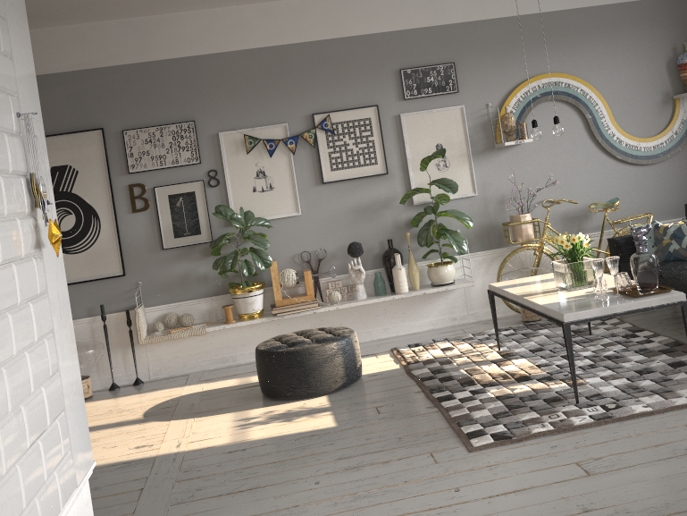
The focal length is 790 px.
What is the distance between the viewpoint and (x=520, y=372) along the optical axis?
16.7 feet

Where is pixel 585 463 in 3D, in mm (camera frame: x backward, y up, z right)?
(-3580, -906, 1075)

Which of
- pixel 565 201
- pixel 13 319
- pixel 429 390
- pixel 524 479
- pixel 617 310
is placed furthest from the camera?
pixel 565 201

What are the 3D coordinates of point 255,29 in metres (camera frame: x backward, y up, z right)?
(-6.61, 1.95, -0.76)

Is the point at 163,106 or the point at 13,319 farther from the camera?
the point at 163,106

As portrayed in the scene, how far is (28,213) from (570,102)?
5560 millimetres

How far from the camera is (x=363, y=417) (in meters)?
4.80

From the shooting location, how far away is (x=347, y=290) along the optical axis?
6761 millimetres

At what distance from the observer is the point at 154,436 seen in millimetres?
5105

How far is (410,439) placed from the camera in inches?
168

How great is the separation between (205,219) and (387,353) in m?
1.88

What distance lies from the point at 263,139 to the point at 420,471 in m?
3.62

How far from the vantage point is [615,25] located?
6.93m

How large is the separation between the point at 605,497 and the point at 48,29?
18.1 feet

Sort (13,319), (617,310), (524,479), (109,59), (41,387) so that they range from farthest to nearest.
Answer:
(109,59)
(617,310)
(524,479)
(41,387)
(13,319)

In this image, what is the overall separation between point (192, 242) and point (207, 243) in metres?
0.13

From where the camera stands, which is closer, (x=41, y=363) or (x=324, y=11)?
(x=41, y=363)

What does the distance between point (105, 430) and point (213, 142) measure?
247 centimetres

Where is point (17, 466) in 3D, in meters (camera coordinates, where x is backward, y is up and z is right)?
(-2.03, -0.50, -0.80)

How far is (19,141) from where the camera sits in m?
2.35

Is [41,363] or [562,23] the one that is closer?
[41,363]

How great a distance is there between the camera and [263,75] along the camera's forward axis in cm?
665

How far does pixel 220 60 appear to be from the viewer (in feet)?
21.7
